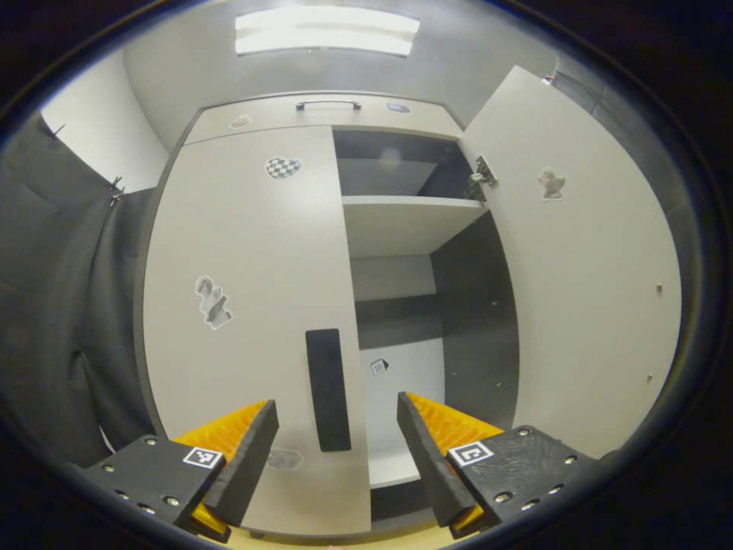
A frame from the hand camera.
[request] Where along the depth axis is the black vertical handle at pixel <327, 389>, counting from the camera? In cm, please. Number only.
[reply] 19.6
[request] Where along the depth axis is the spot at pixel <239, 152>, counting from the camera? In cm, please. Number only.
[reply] 29.1
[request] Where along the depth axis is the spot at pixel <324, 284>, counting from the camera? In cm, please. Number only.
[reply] 25.1
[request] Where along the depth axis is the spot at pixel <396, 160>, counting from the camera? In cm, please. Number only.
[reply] 45.8
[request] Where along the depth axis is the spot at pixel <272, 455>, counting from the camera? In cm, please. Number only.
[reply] 18.7
